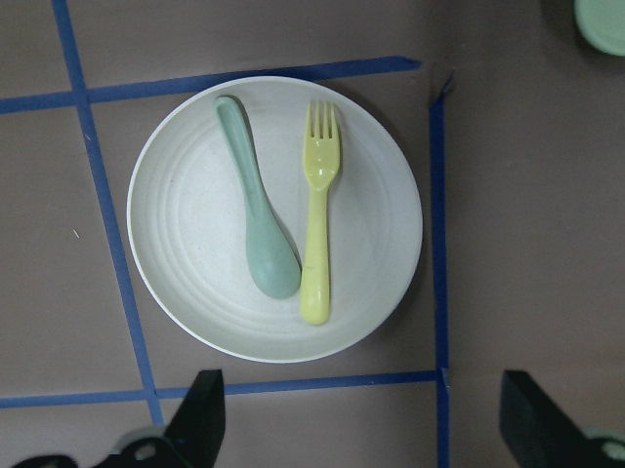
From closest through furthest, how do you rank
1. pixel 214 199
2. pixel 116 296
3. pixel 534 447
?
pixel 534 447
pixel 214 199
pixel 116 296

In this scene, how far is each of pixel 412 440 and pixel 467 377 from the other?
0.241 ft

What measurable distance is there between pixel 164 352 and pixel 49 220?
0.13m

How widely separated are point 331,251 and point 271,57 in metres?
0.14

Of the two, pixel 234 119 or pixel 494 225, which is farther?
pixel 494 225

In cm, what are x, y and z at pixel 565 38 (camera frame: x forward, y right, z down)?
(29.2, 16.2, -12.8)

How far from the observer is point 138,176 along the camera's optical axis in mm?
299

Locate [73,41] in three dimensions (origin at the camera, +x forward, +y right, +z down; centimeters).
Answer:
(29.8, -16.0, -12.9)

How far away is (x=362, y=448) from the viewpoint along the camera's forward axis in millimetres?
387

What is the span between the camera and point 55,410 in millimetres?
382

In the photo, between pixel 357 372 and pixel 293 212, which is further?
pixel 357 372

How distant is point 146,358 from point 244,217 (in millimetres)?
146

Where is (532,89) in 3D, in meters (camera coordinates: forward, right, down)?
(0.302, 0.145, -0.098)

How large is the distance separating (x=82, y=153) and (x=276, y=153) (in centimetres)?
13.8

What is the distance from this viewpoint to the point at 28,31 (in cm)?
29.7

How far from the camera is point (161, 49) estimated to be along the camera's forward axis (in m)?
0.30

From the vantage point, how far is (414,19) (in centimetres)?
29.1

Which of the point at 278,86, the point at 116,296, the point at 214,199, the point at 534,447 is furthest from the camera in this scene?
the point at 116,296

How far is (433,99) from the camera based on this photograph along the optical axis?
30.5 cm

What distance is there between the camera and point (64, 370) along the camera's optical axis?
371 millimetres

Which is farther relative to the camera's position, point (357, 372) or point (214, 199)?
point (357, 372)

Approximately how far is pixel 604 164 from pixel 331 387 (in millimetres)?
263

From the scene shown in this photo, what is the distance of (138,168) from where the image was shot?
295 mm
